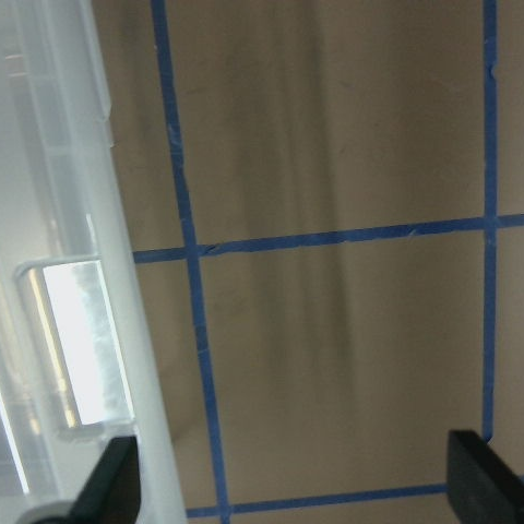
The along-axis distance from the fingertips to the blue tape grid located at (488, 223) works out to 24.5 cm.
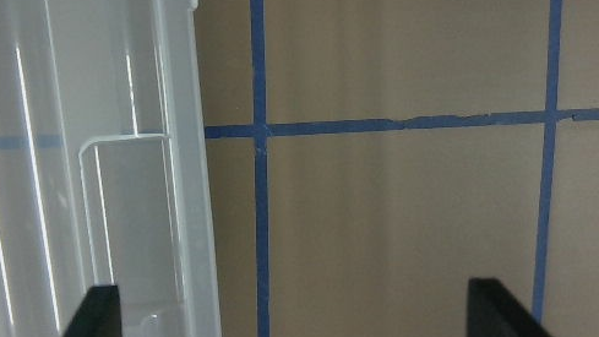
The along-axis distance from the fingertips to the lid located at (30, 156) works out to 26.4 cm.
